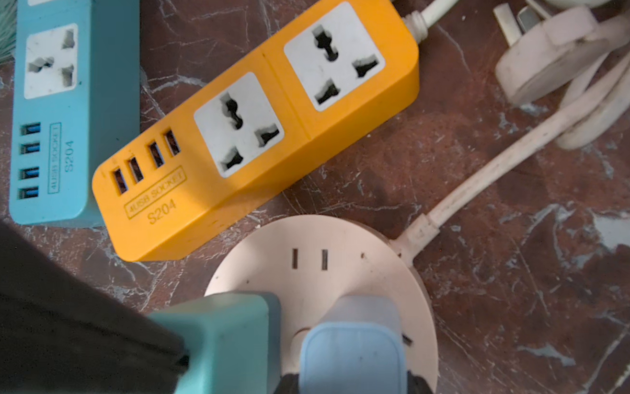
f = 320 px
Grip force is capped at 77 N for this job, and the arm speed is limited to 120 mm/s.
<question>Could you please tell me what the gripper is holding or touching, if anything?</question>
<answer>Apparently a pale blue block-like object</answer>
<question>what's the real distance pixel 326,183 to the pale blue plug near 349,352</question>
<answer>9.3 cm</answer>
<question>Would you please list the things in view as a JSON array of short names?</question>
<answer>["blue power strip", "orange power strip", "round pale pink socket", "pale blue block-like object", "teal block-like object", "white plug", "white cables", "dark gripper part", "reddish-brown marbled surface"]</answer>
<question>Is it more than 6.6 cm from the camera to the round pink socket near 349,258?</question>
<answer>yes</answer>
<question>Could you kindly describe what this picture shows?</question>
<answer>A close view of a reddish-brown marbled surface with a blue and an orange power strip, a round pale pink socket with pale blue and teal block-like objects at it, and a white plug and cables to the right.</answer>
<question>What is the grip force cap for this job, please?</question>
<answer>77 N</answer>
